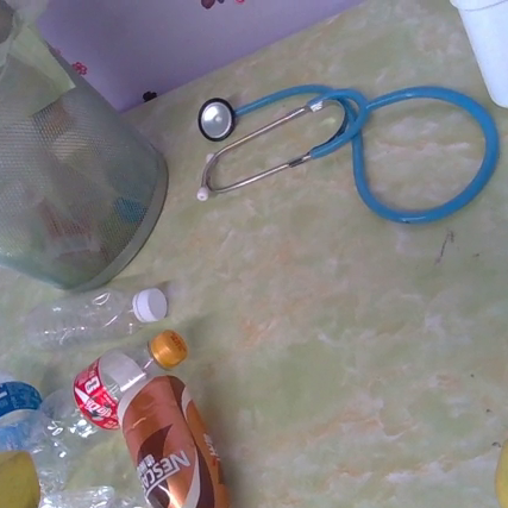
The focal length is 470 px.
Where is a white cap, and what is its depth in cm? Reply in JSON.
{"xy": [149, 303], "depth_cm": 43.7}
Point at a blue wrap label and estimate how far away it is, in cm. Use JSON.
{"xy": [8, 397], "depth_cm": 46.1}
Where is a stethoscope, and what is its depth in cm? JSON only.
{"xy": [218, 118], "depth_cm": 50.7}
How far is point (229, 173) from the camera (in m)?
0.49
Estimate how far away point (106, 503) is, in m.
0.38
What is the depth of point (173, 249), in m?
0.49
